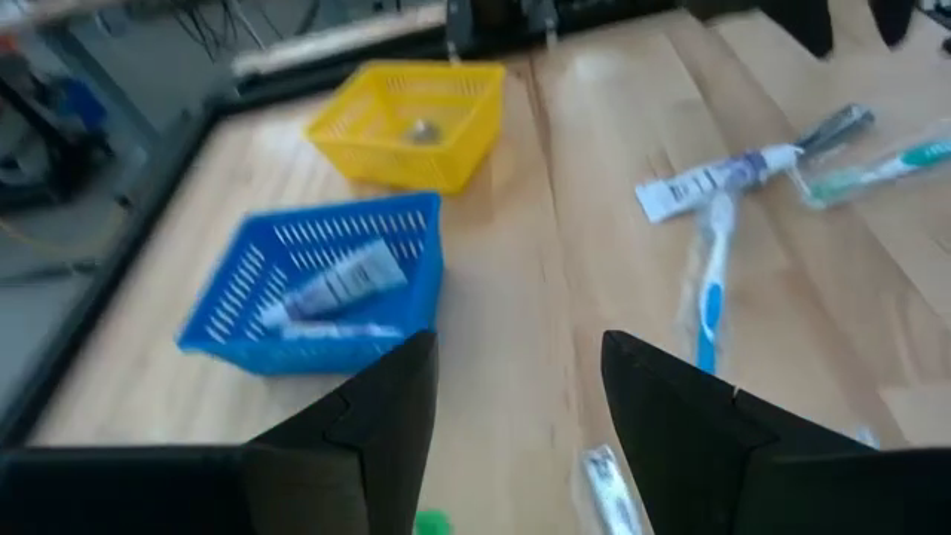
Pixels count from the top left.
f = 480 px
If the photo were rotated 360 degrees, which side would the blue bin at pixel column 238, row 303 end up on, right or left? Left.
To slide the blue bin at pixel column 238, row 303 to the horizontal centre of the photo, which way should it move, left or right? Right.
